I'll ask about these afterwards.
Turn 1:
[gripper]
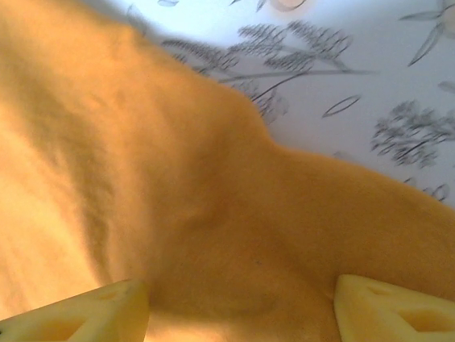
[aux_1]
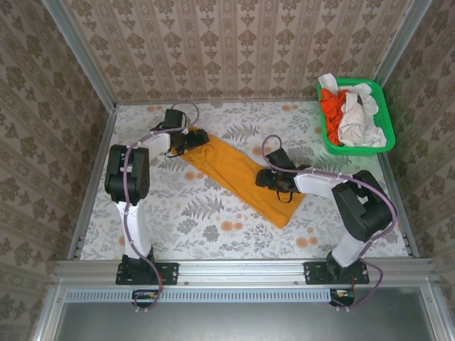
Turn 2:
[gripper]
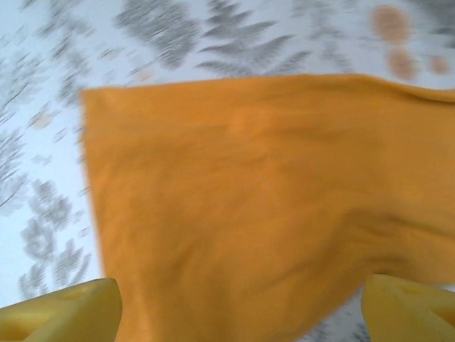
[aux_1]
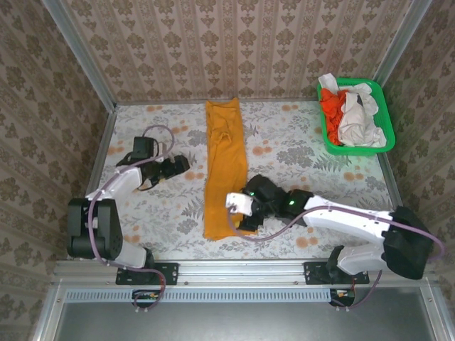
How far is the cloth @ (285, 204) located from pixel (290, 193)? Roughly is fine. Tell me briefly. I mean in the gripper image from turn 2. Straight line: 1 cm.
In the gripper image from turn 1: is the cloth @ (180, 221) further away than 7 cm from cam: Yes
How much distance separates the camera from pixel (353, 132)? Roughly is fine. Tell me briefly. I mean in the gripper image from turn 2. Roughly 23 cm.
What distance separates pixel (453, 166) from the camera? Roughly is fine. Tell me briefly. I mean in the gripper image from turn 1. 8 cm.
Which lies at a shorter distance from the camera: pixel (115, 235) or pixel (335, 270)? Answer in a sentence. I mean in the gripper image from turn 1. Pixel (335, 270) is nearer.
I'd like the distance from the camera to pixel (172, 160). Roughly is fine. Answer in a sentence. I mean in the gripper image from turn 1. It's 11 cm away.
